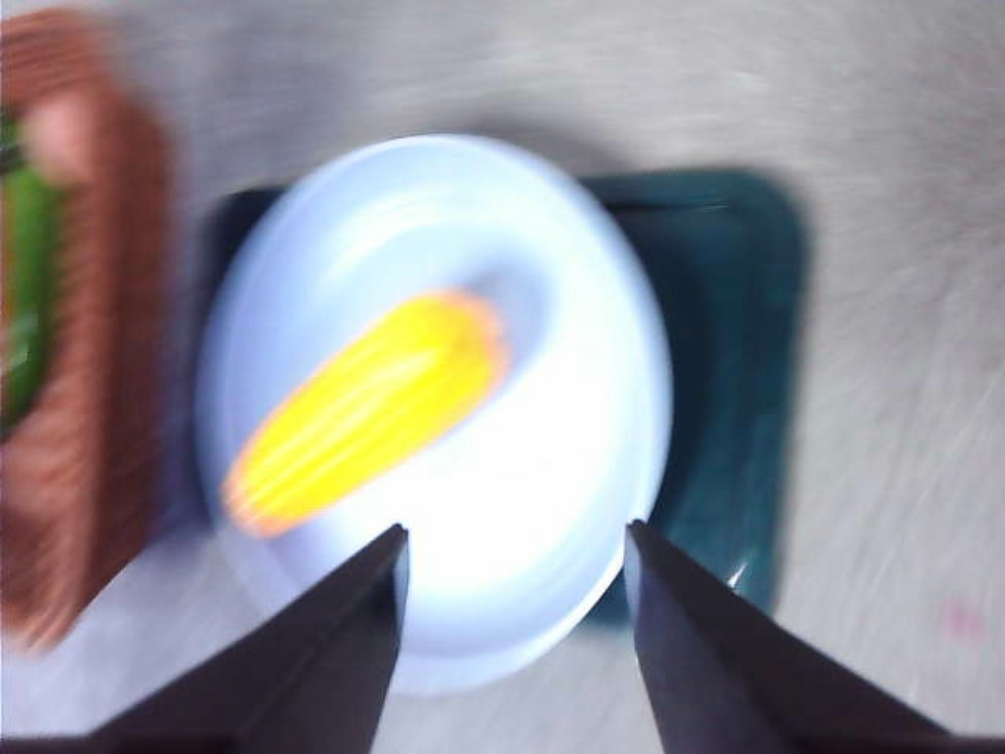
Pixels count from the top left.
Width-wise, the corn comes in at 4.4 cm.
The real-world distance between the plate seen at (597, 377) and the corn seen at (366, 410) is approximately 8.0 cm.
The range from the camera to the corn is 24.2 cm.
